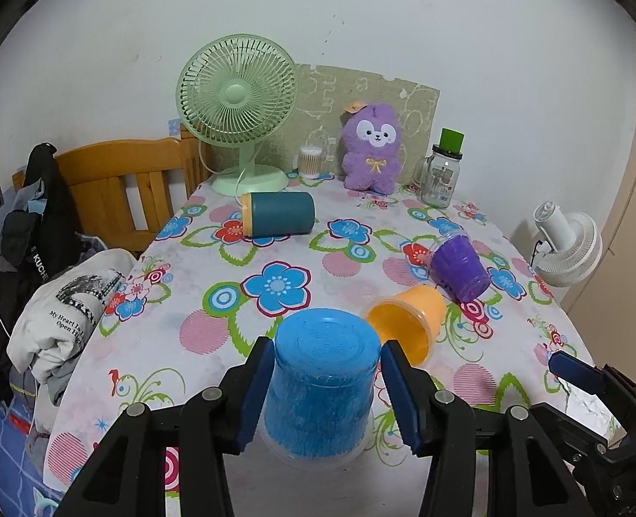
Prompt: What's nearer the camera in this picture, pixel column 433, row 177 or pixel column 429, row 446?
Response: That would be pixel column 429, row 446.

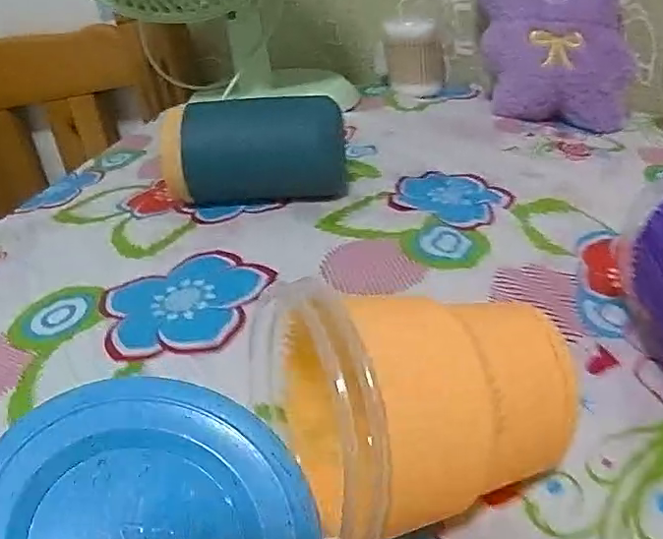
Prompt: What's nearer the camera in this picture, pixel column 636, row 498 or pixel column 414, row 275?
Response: That would be pixel column 636, row 498.

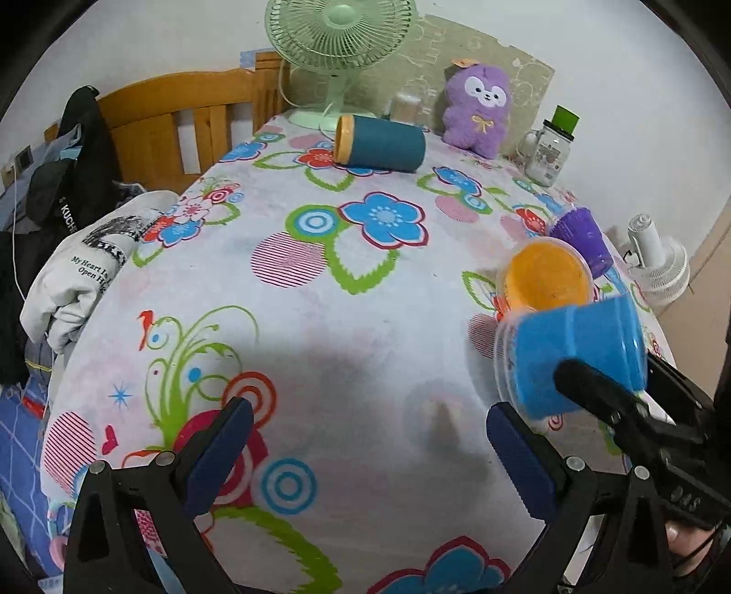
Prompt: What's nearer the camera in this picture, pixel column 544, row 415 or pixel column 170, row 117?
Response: That would be pixel column 544, row 415.

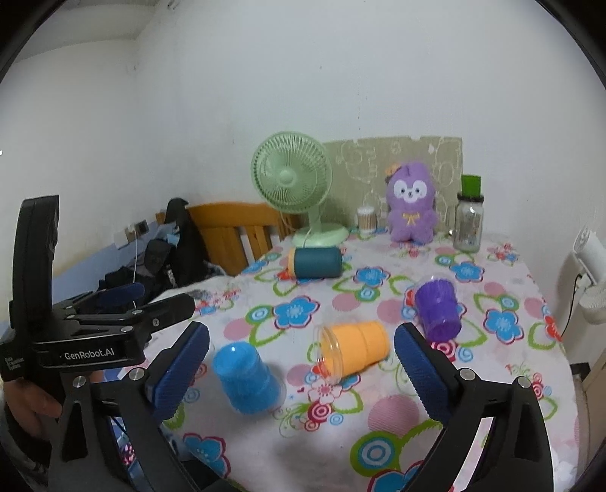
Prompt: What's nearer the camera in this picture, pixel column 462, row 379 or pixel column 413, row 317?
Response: That would be pixel column 462, row 379.

